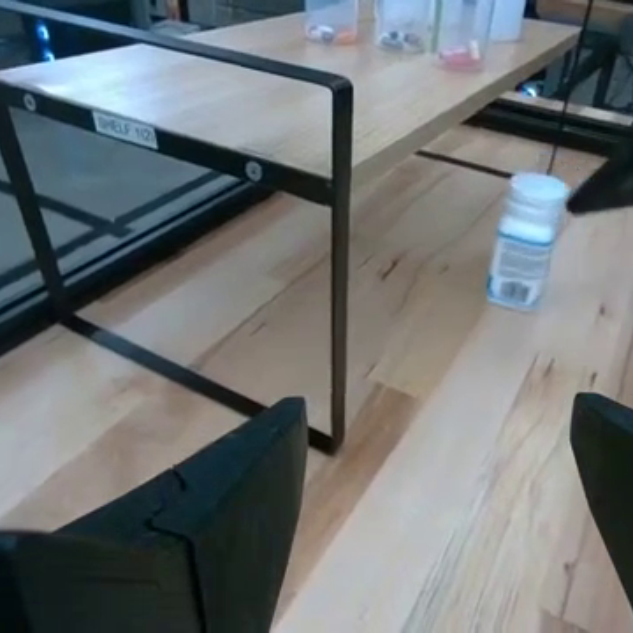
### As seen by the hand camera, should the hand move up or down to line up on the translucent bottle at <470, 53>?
up

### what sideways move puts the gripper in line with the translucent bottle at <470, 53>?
3.9 centimeters right

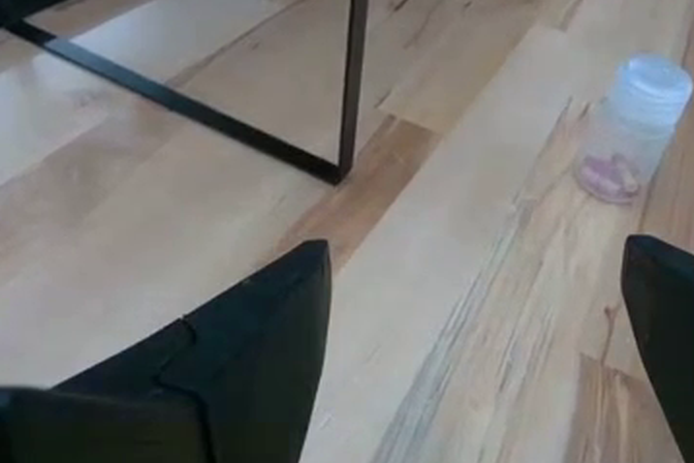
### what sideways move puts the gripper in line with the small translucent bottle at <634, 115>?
8.0 centimeters right

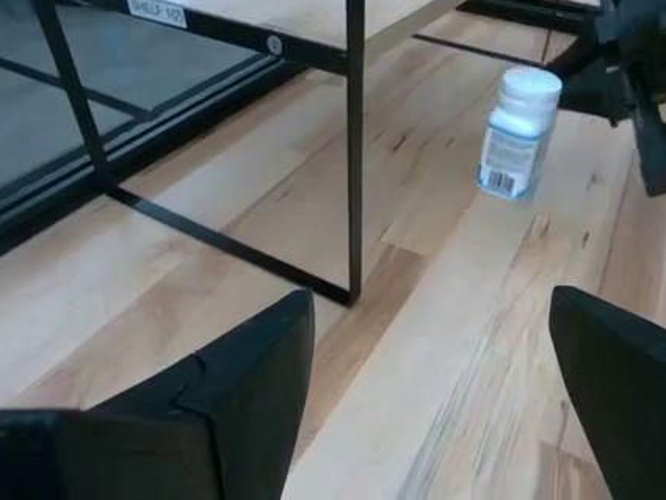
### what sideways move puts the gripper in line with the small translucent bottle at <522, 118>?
7.8 centimeters right

